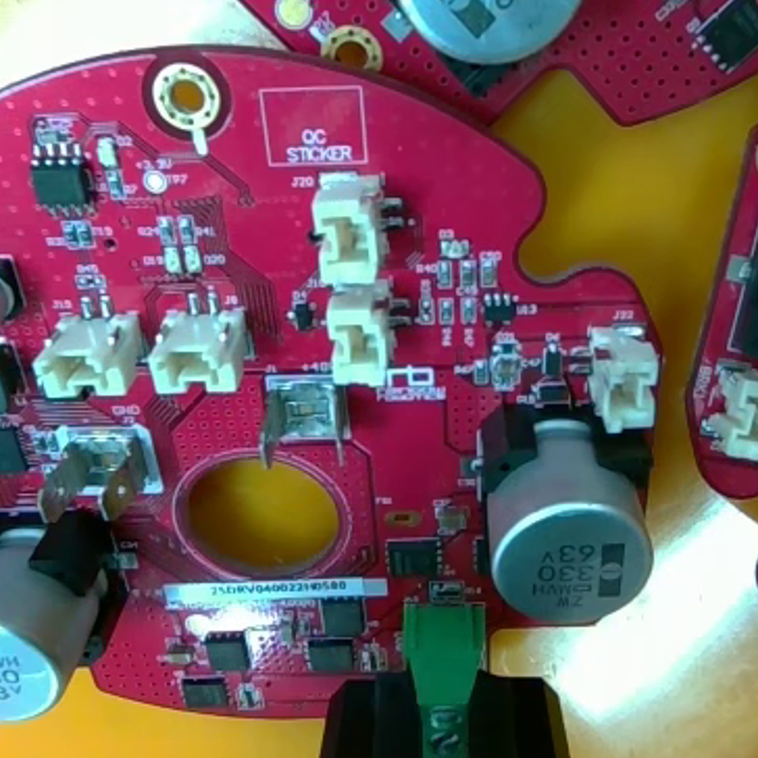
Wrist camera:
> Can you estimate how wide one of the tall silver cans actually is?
0.015 meters
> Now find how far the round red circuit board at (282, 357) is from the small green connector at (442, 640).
0.038 meters
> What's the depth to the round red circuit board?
0.087 meters
